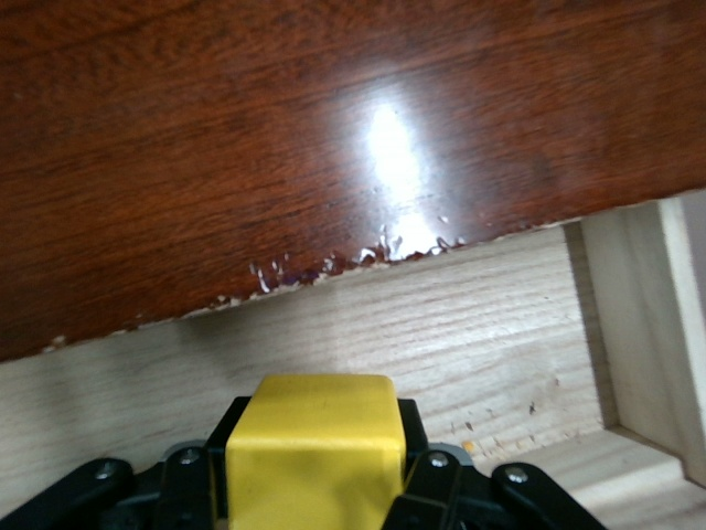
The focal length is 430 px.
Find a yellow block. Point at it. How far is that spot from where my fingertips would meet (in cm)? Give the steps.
Where the fingertips would meet: at (327, 422), depth ≈ 16.4 cm
Yellow block: at (314, 449), depth ≈ 11.6 cm
Forward = object depth - fingertip depth = 11.6 - 16.4 = -4.8 cm
Right of the fingertips ≈ 0.0 cm
Down from the fingertips ≈ -1.0 cm
Distance = √(forward² + right² + down²) = √((-4.8)² + 0.0² + (-1.0)²) = 4.9 cm
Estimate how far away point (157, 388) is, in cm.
19.7
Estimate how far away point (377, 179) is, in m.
0.121
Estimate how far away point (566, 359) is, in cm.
21.9
